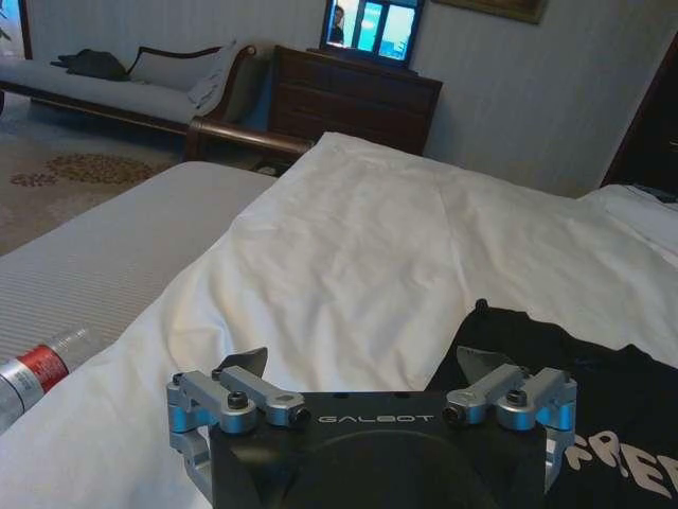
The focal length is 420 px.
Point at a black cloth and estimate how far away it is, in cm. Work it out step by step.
Location: (95, 64)
Endpoints: (58, 58), (124, 68)
Apparent size = sqrt((124 - 58)^2 + (68 - 58)^2) = 67 px
True size: about 48.3 cm
Distance from the camera = focal length * true size / apparent size = 420 * 48.3 / 67 = 302.8 cm
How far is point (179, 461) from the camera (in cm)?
32.4
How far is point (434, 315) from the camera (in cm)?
57.0
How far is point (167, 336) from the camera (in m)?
0.429
